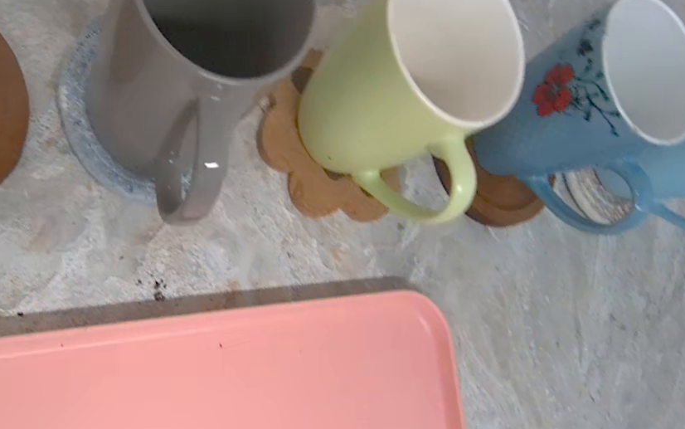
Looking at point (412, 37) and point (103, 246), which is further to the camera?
point (412, 37)

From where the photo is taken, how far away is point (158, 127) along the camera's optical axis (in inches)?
9.71

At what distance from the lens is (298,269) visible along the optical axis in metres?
0.36

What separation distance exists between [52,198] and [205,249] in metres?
0.09

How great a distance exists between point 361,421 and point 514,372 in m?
0.14

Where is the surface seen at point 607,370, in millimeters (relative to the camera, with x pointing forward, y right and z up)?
(505, 204, -122)

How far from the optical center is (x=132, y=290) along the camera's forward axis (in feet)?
0.97

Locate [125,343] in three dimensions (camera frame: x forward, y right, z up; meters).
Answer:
(0.284, -0.119, -0.066)

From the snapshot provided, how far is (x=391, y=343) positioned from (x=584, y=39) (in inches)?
8.08

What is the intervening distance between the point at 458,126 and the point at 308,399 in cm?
16.7

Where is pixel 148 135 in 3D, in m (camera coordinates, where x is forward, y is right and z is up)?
(0.258, -0.093, 0.035)

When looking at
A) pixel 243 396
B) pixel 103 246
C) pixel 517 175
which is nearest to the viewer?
pixel 103 246

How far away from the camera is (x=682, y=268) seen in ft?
1.93

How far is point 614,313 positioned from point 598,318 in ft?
0.07

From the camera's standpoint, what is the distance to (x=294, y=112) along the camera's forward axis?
37.8 centimetres

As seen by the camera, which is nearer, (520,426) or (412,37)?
(412,37)

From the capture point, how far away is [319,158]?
37.2 centimetres

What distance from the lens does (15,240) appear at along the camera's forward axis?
265 mm

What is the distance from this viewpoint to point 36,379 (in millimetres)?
253

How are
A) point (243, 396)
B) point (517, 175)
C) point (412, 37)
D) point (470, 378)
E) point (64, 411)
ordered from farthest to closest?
point (517, 175) → point (470, 378) → point (412, 37) → point (243, 396) → point (64, 411)

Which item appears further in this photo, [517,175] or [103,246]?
[517,175]

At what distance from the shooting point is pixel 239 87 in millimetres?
219

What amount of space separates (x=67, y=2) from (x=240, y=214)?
0.15 meters
